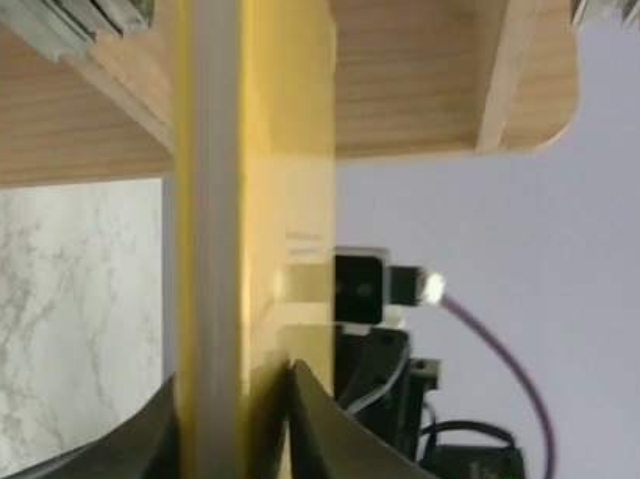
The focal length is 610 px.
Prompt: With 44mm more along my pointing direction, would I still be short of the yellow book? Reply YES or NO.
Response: NO.

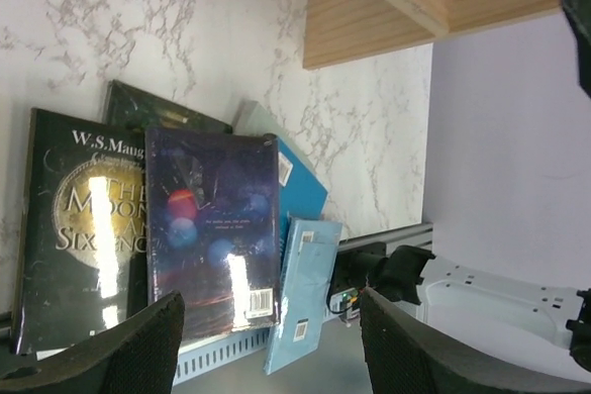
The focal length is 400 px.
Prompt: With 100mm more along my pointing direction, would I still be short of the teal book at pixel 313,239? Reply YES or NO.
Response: YES.

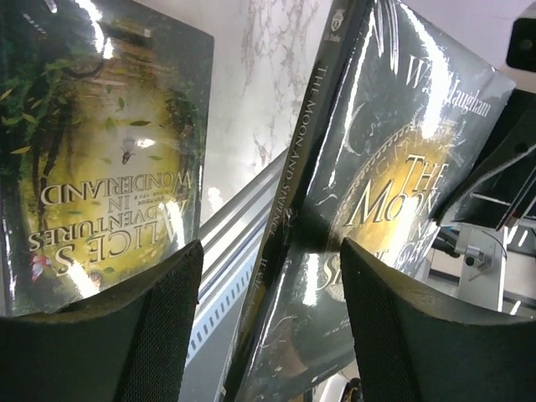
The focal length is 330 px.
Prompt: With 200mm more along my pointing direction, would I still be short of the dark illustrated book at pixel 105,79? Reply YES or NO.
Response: NO.

